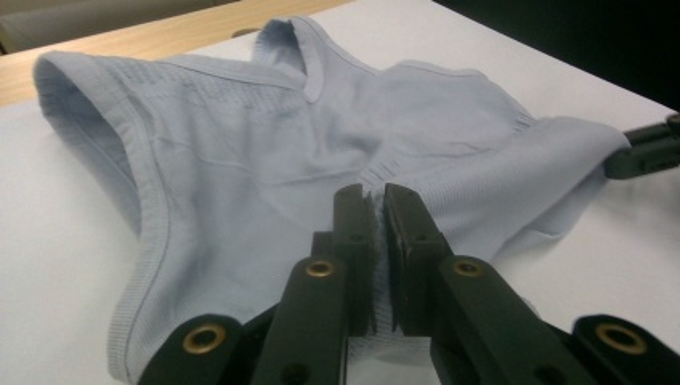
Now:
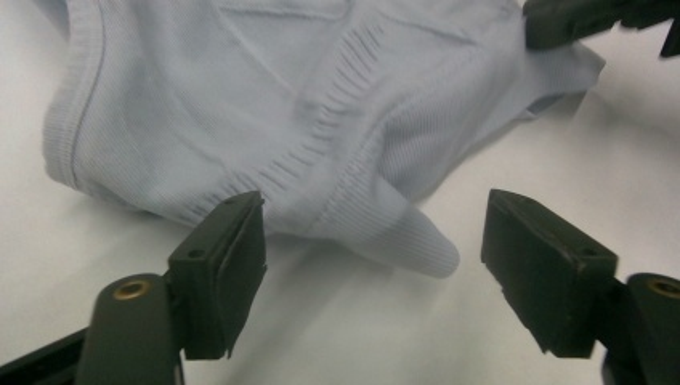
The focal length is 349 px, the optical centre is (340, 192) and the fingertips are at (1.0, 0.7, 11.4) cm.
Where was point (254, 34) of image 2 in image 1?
[289, 200]
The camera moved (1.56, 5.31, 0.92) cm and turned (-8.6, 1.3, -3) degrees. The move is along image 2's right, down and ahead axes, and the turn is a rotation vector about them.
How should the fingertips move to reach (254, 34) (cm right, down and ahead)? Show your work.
In image 1: (289, 200)
Lens distortion: small
With the camera's turn undone = (289, 200) rotated by (8.6, -1.3, 3) degrees = (281, 144)
Shift in y = 144 - 34 = 110 px
Pixels from centre = 144 - 192 = -48 px
Depth = (focal length * move down - pixels from centre * move ahead) / shift = (349 * 5.31 - (-48) * 0.92) / 110 = (1853.19 - (-44.16)) / 110 = 1897.35 / 110 = 17.2 cm
Right of the camera = (x - centre x) * depth / focal length = (254 - 340) * 17.2 / 349 = -4.2 cm
Down from the camera = (y - centre y) * depth / focal length = (34 - 192) * 17.2 / 349 = -7.8 cm
Offset = (right, down, depth) - fingertips = (-4.2, -7.8, 17.2) - (1.0, 0.7, 11.4) = (-5.2, -8.5, 5.8) cm
Is that point where the fingertips would close? no
